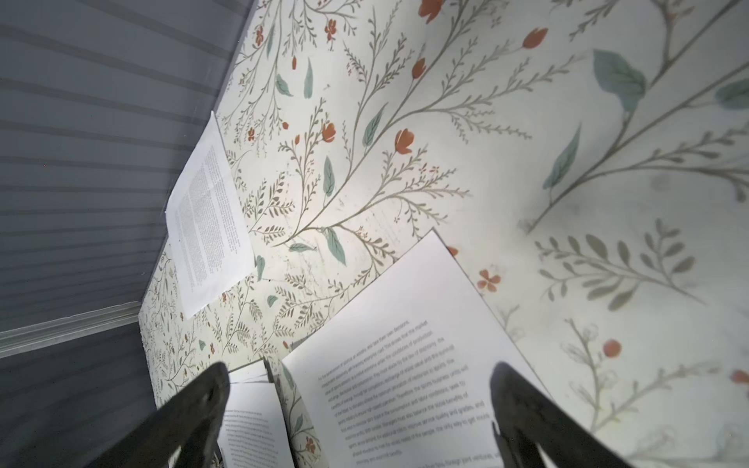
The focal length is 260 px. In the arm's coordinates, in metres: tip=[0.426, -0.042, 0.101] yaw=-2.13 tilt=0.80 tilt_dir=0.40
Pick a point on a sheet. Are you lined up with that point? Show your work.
Sheet: at (391, 373)
Where the gripper would land if it went straight down: (452, 309)
Gap right in the picture ≈ -0.046 m
Gap up in the picture ≈ -0.056 m
Picture right, in the arm's axes = (cos(yaw), sin(yaw)) = (cos(-2.13), sin(-2.13)) = (-0.531, -0.848)
Picture up, in the arm's axes = (-sin(yaw), cos(yaw)) = (0.848, -0.531)
Move = gap right × picture right + gap up × picture up = -0.046 × (-0.531, -0.848) + (-0.056) × (0.848, -0.531) = (-0.023, 0.069) m
Target = tip + move = (0.426, -0.042) + (-0.023, 0.069) = (0.403, 0.027) m
Length of the move = √((-0.023)² + 0.069²) = 0.073 m
Lined up (within 0.02 m)? 0.073 ≥ 0.02, so no
